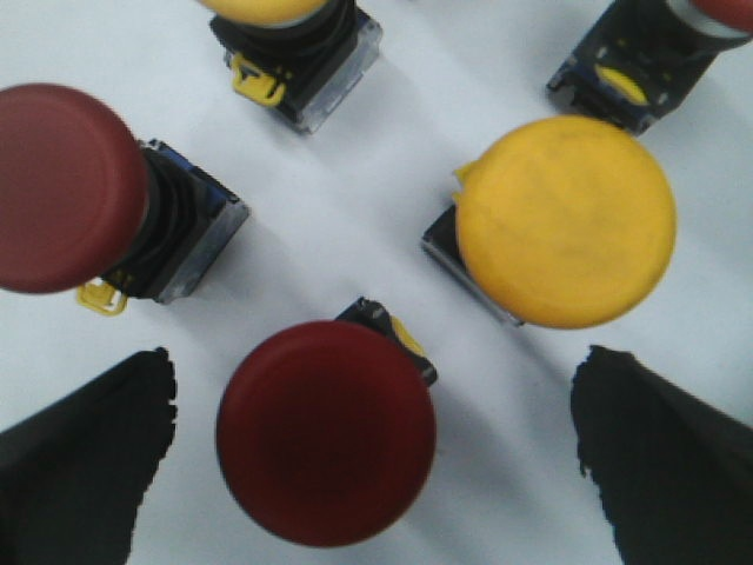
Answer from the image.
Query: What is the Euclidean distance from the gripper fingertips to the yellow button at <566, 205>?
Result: 56mm in a straight line.
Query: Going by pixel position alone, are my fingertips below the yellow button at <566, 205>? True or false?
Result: True.
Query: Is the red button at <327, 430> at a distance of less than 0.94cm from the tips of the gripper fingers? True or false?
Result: False
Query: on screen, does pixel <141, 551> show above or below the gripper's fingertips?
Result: Pixel <141, 551> appears below the gripper's fingertips in the shot.
